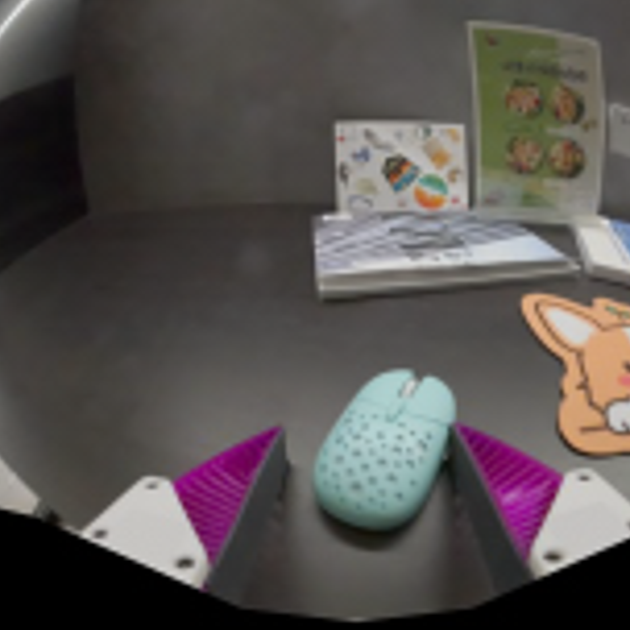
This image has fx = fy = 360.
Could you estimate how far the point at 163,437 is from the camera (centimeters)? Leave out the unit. 21.3
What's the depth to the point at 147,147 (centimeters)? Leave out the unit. 67.1
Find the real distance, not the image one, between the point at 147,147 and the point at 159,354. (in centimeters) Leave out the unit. 59.7
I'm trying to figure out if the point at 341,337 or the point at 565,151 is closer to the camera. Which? point at 341,337
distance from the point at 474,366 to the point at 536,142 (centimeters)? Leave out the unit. 38.8
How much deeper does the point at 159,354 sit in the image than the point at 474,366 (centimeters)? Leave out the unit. 4.6
